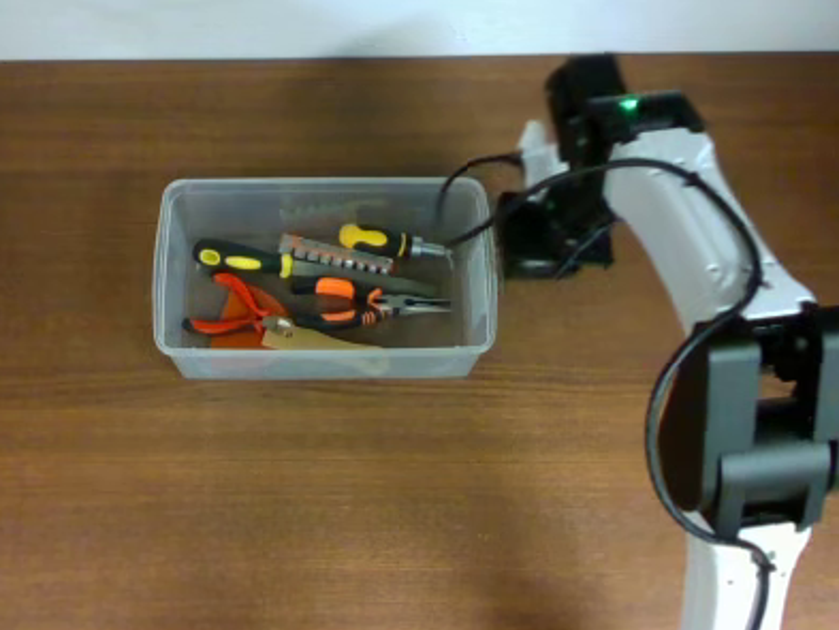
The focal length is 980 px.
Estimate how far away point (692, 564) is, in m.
0.64
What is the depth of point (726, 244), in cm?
58.9
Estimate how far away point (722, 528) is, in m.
0.57
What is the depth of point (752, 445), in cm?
55.2
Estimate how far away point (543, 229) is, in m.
0.83
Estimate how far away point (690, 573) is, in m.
0.65
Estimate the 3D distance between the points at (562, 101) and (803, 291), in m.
0.30
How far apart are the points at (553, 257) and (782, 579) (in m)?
0.34
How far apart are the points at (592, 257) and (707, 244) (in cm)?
26.4
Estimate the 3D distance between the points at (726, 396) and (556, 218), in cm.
30.2
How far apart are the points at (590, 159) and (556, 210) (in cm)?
10.7
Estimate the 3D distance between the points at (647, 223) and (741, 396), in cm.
16.4
